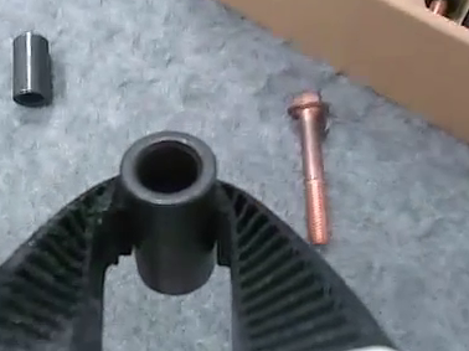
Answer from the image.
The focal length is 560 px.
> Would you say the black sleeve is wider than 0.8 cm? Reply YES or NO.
YES
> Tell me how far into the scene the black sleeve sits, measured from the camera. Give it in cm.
11.2
